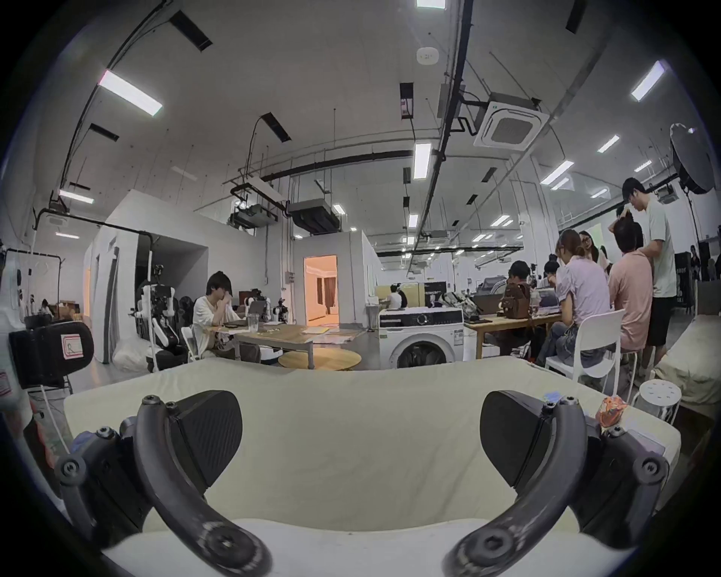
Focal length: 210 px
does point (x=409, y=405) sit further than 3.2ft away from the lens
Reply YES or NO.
NO
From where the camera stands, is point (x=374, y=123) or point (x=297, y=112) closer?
point (x=297, y=112)
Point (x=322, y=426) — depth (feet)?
1.8ft
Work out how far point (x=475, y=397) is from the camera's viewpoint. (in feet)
2.1ft
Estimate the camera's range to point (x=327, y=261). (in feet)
22.3ft
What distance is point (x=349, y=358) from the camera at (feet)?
6.2ft
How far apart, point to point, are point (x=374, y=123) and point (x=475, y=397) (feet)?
19.0ft
